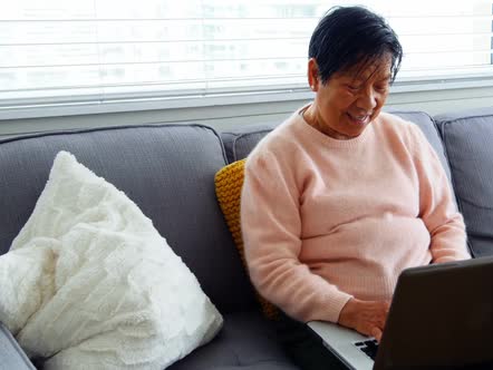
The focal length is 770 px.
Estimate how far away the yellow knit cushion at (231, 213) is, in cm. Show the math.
Endpoints: (235, 161), (267, 315)
Real size ≈ 35.6 cm
Size in pixels = sqrt((267 - 235)^2 + (315 - 161)^2) = 157 px
Depth = focal length * real size / size in pixels = 770 * 35.6 / 157 = 174.6 cm
